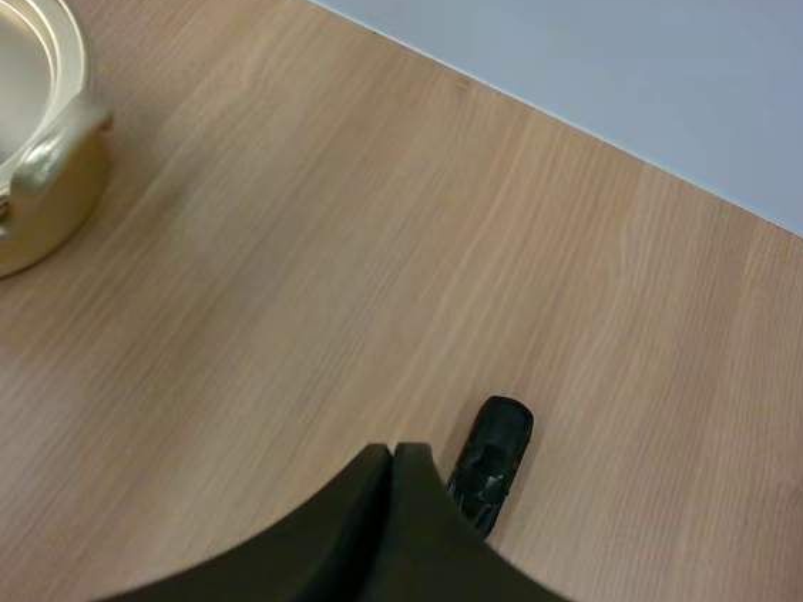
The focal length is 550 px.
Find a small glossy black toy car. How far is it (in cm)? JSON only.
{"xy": [491, 454], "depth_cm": 25.9}
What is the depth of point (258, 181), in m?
0.313
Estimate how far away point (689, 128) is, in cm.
33.1
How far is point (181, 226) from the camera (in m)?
0.296
